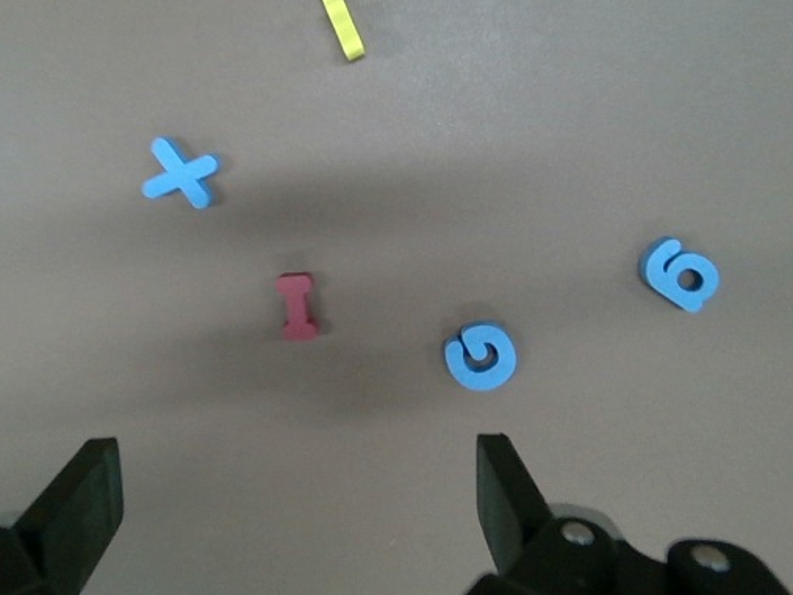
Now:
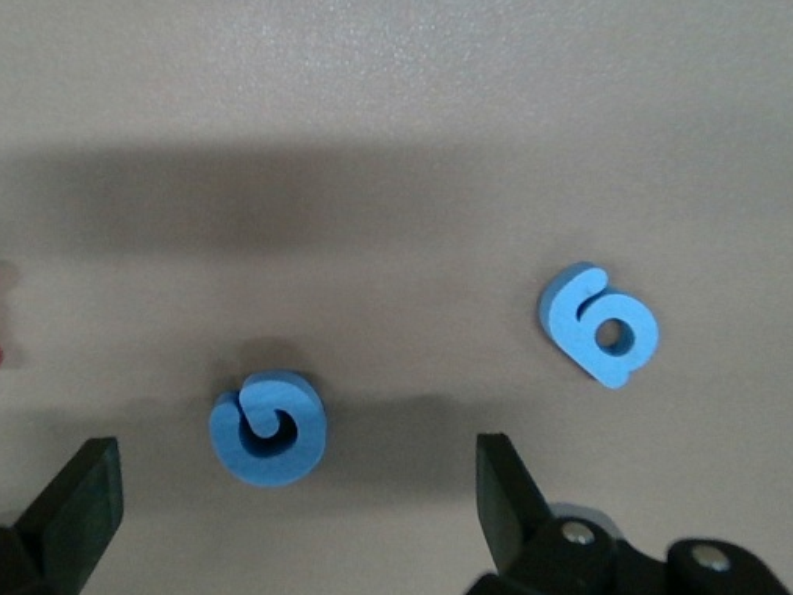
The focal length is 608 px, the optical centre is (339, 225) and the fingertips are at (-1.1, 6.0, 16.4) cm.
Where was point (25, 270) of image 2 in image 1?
[330, 275]
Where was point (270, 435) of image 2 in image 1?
[482, 358]
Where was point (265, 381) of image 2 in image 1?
[476, 326]
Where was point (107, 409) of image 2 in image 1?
[382, 353]
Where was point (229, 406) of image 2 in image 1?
[456, 343]
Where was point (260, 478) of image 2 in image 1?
[478, 385]
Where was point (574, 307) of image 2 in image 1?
[662, 264]
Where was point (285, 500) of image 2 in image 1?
[495, 398]
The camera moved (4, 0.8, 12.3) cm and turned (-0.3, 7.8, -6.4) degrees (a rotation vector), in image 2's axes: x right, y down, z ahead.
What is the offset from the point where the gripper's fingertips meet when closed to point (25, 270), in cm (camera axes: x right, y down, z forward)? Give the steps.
Same point in image 1: (330, 275)
Lens distortion: small
Corrected for the turn = (330, 275) rotated by (0.3, -7.8, 6.4) degrees = (241, 266)
Parallax in x = 241 - 25 = 216 px
Pixels from centre = 241 - 339 = -98 px
Depth = (focal length * move right - pixels from centre * move ahead) / parallax = (608 * 4 - (-98) * 12.3) / 216 = (2432 - (-1205.4)) / 216 = 3637.4 / 216 = 16.8 cm
Right of the camera = (x - centre x) * depth / focal length = (25 - 339) * 16.8 / 608 = -8.7 cm
Down from the camera = (y - centre y) * depth / focal length = (270 - 225) * 16.8 / 608 = 1.2 cm
From the fingertips = (right, down, depth) - fingertips = (-8.7, 1.2, 16.8) - (-1.1, 6.0, 16.4) = (-7.6, -4.8, 0.4) cm
If I closed now, would that point be between the fingertips? no
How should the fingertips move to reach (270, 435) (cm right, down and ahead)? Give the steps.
Same point in image 1: (482, 358)
Lens distortion: small
Corrected for the turn = (482, 358) rotated by (0.3, -7.8, 6.4) degrees = (382, 362)
Parallax in x = 382 - 270 = 112 px
Pixels from centre = 382 - 339 = 43 px
Depth = (focal length * move right - pixels from centre * move ahead) / parallax = (608 * 4 - 43 * 12.3) / 112 = (2432 - 528.9) / 112 = 1903.1 / 112 = 17.0 cm
Right of the camera = (x - centre x) * depth / focal length = (270 - 339) * 17.0 / 608 = -1.9 cm
Down from the camera = (y - centre y) * depth / focal length = (435 - 225) * 17.0 / 608 = 5.9 cm
From the fingertips = (right, down, depth) - fingertips = (-1.9, 5.9, 17.0) - (-1.1, 6.0, 16.4) = (-0.8, -0.1, 0.6) cm
If I closed now, would that point be between the fingertips? maybe
